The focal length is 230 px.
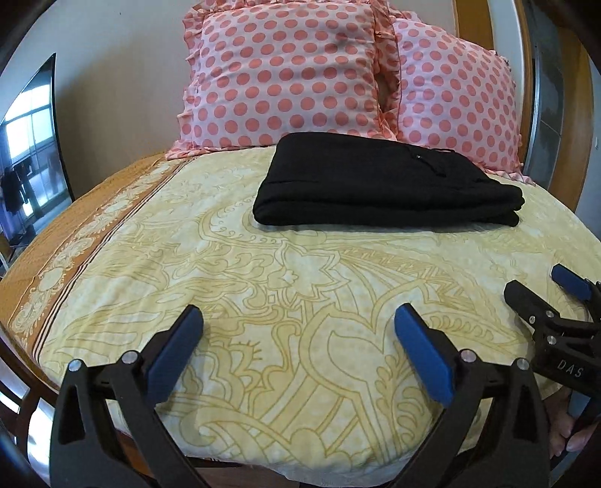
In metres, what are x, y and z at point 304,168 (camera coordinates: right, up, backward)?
(0.004, 0.086, -0.244)

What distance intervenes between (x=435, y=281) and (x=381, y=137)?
375 mm

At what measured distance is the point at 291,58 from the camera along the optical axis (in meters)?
0.361

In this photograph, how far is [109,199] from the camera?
0.959 feet

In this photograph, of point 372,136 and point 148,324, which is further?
point 372,136

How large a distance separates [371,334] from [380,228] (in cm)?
11.2

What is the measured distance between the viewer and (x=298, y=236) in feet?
0.637

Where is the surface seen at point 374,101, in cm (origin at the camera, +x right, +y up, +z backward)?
(16.4, 32.1, -41.8)

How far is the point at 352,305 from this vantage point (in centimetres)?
13.6

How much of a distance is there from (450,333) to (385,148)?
0.302 m

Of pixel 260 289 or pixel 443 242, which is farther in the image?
pixel 443 242

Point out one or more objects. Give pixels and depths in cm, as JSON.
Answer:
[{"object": "yellow patterned bedspread", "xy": [263, 285], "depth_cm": 15.0}, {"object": "folded black cloth pants", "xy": [387, 188], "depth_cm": 20.0}]

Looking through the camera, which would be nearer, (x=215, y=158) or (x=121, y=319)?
(x=121, y=319)

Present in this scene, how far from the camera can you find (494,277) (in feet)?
0.479

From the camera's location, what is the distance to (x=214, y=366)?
10.2 cm

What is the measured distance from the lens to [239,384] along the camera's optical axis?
0.311ft

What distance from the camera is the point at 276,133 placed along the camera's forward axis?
426 millimetres
